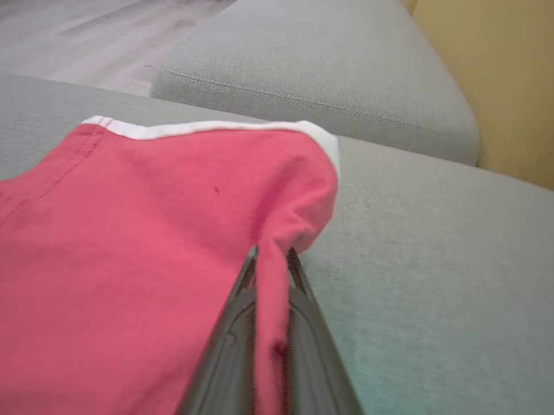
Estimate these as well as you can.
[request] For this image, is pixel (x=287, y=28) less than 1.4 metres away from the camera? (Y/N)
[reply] Y
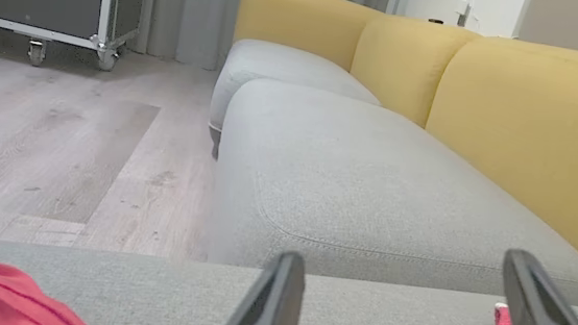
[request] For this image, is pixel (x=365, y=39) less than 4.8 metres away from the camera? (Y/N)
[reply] Y
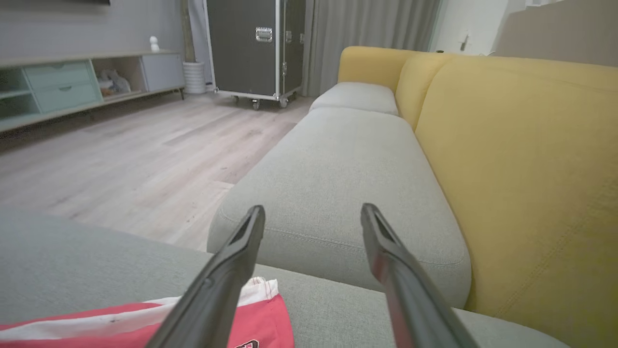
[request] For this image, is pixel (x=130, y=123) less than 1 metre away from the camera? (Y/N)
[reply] N
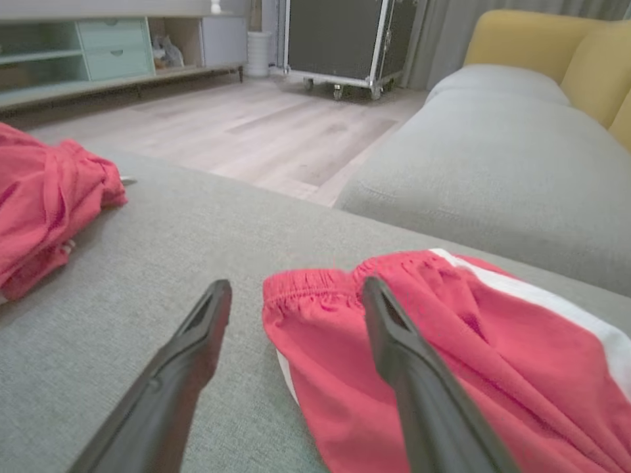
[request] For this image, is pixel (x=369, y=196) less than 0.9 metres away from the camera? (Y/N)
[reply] Y
